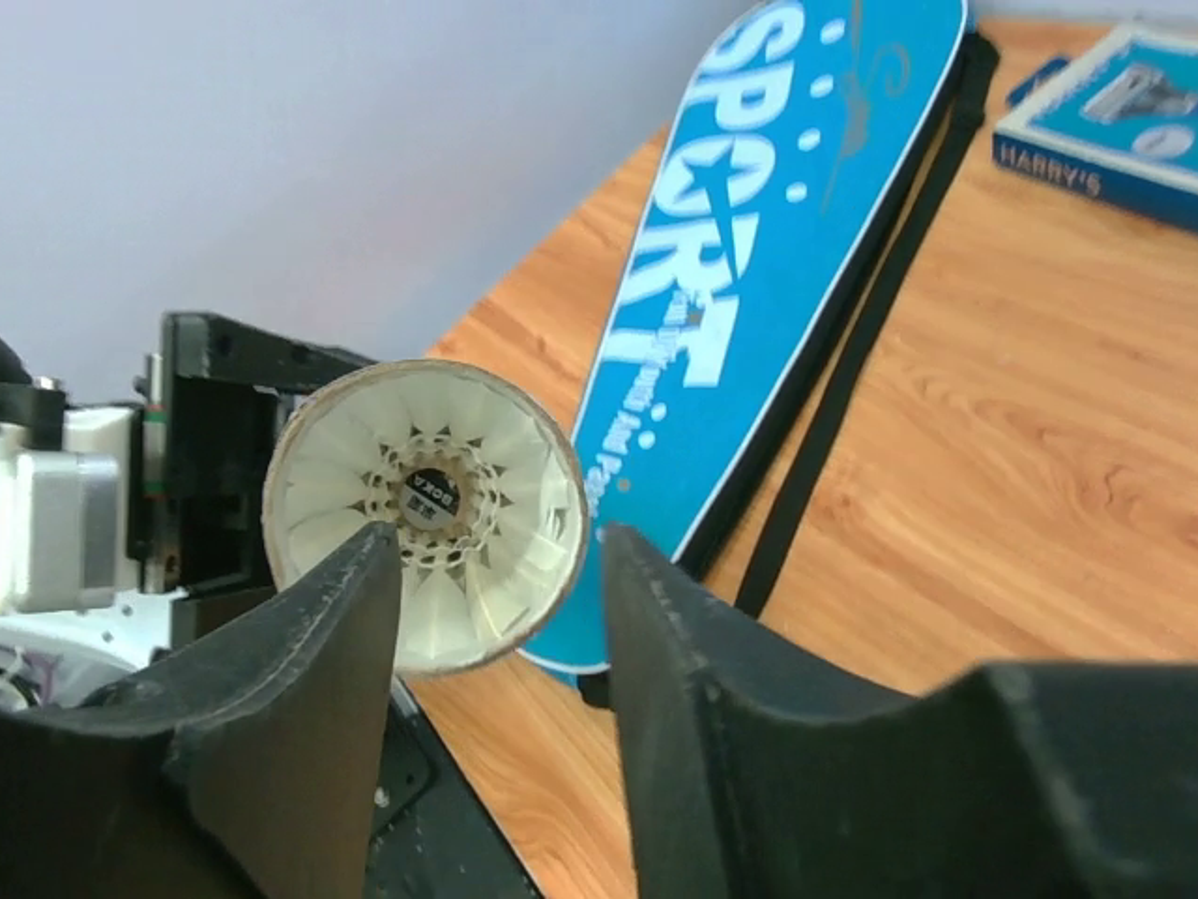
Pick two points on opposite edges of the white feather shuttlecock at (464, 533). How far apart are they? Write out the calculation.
Real span ≈ 6.6 cm
Edge pixels: (296, 414), (560, 602)
Span in pixels = √((560 − 296)² + (602 − 414)²) = 324 px
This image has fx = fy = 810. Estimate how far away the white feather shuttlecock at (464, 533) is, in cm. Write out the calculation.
Depth = focal length × real span / span in pixels = 810 × 6.6 / 324 = 16.5 cm
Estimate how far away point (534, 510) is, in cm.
17.3
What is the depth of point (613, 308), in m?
0.651
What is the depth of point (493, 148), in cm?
76.7
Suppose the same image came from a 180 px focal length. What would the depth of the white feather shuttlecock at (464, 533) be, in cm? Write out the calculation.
Depth = focal length × real span / span in pixels = 180 × 6.6 / 324 = 3.7 cm
